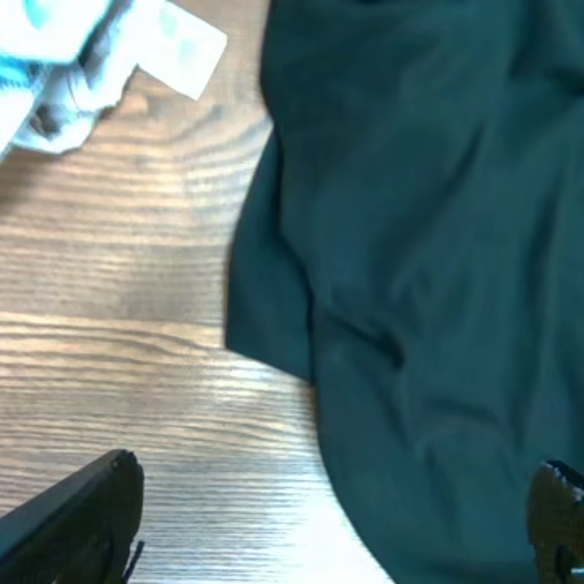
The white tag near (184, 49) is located 266 mm from the end effector's fingertips.
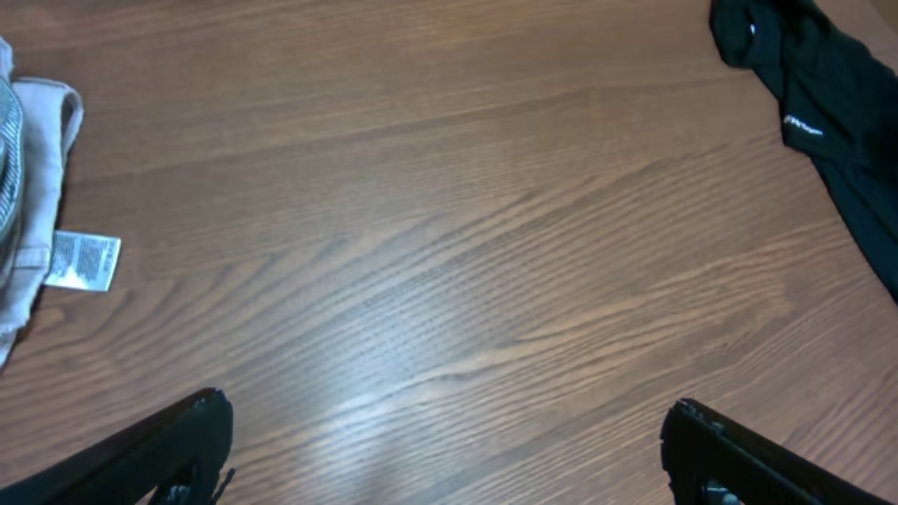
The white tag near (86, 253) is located 318 mm from the end effector's fingertips.
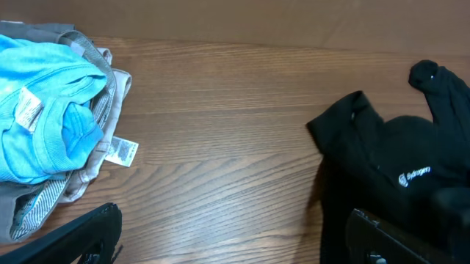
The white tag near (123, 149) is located 298 mm from the end effector's fingertips.
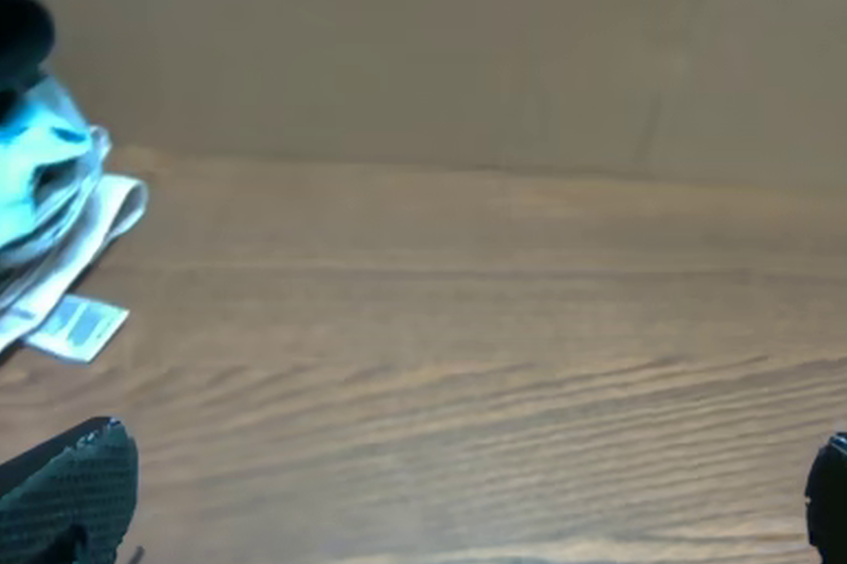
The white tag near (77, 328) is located 354 mm from the end effector's fingertips.
